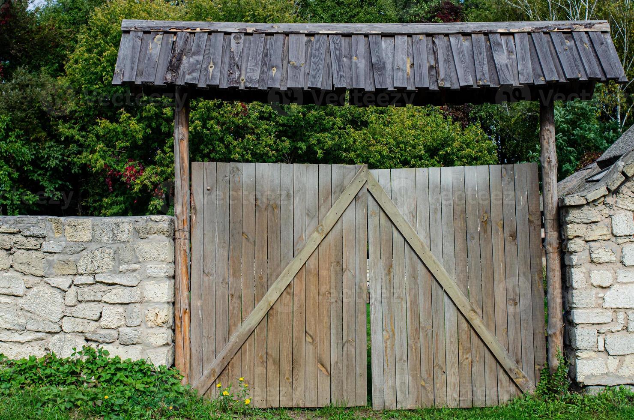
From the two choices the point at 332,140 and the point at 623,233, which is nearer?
the point at 623,233

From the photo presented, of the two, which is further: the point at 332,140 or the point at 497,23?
the point at 332,140

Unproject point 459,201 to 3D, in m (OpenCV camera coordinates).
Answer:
(1.30, -0.08, 4.08)

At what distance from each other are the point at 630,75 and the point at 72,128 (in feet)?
68.9

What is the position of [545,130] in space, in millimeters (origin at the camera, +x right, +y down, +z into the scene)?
(2049, -715, 4016)

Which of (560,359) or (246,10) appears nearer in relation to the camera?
(560,359)

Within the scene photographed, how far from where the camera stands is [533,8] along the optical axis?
20.3 meters

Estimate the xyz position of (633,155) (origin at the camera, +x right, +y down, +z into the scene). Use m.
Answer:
(2.65, -0.46, 3.76)

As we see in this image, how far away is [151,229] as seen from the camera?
12.6ft

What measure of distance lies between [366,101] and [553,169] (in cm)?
184

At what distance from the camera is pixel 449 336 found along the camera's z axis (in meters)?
4.03

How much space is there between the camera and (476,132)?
15.7 m

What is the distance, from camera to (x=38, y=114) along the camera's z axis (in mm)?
16266

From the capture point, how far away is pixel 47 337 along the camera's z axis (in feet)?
12.7

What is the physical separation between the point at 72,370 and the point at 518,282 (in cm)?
393

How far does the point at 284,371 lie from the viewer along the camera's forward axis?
3986 millimetres

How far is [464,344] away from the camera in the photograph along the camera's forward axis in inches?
158

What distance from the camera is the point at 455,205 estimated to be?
4.08 meters

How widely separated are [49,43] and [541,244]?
67.8ft

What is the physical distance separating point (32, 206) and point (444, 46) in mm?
17185

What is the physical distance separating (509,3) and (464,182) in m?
19.9
